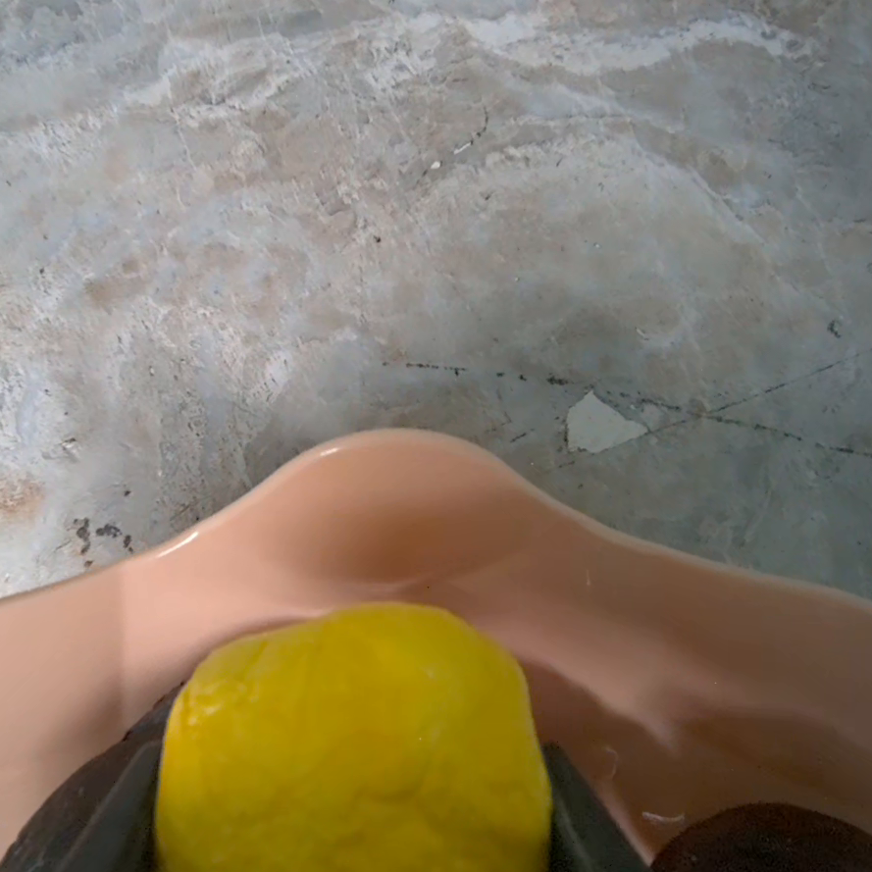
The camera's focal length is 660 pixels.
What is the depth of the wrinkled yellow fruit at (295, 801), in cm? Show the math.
Actual size ≈ 4.7 cm
Endpoints: (157, 801), (550, 801)
Apparent size = 550 - 157 = 393 px
Distance = focal length * actual size / apparent size = 660 * 4.7 / 393 = 7.9 cm
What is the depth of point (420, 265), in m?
0.18
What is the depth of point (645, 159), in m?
0.18
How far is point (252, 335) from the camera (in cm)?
18.2
